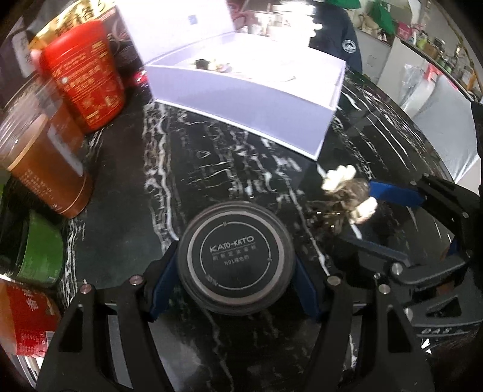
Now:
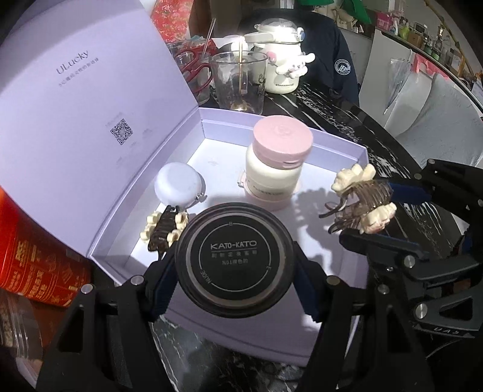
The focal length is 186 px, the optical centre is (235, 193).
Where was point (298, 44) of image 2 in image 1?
[310, 16]
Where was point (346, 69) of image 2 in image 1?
[352, 48]
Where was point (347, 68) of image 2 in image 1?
[353, 47]
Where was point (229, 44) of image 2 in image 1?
[259, 18]
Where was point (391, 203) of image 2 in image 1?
moved
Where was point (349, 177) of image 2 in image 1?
moved
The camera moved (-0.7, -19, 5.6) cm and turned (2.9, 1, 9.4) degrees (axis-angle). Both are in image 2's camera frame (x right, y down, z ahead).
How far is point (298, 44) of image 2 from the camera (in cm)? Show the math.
Same point in image 1: (310, 16)
Lens distortion: too large to triangulate
Depth by eye ≈ 25.7 cm
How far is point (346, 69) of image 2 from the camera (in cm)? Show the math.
Same point in image 1: (352, 48)
Lens distortion: too large to triangulate
Depth by eye ≈ 38.3 cm
